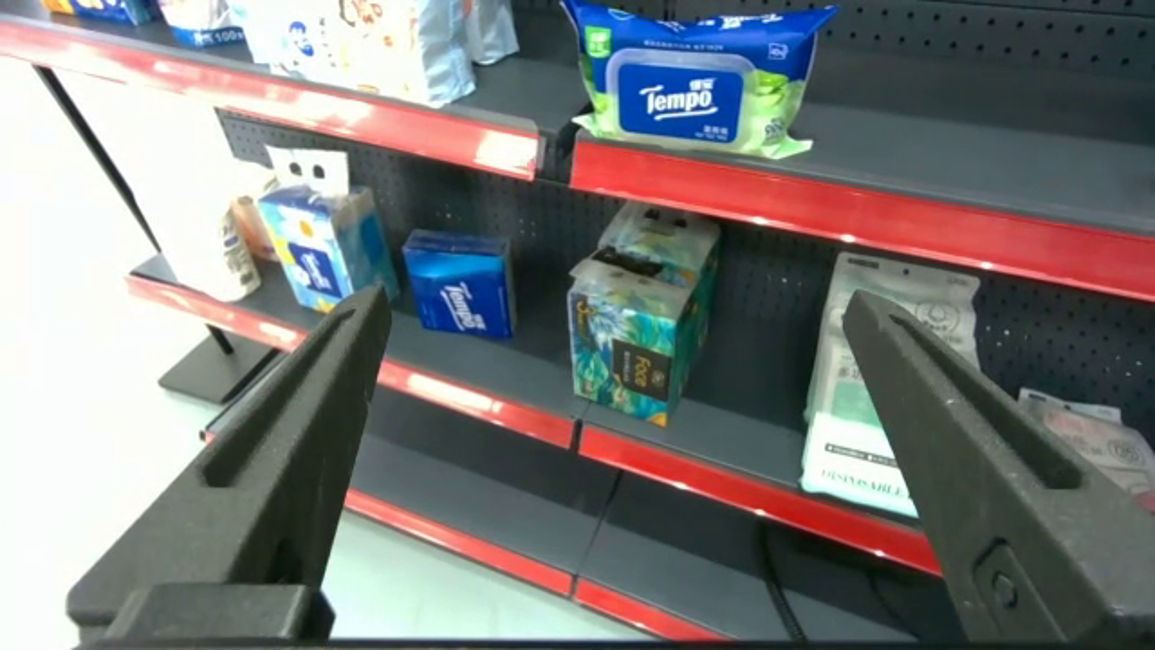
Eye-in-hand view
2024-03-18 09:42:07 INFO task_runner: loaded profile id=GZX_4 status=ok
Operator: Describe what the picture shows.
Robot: Two dark gripper fingers reach toward dark store shelves with red front edges, holding a few tissue and wipes packs and other packaged goods.
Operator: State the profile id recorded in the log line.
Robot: GZX_4
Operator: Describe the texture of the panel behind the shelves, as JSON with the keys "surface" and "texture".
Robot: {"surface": "back panel", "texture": "perforated with small holes"}
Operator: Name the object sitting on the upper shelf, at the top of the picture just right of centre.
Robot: a pack of wet wipes
Operator: How wide does the blue box near 459,286 measure?
Robot: About 0.145 m
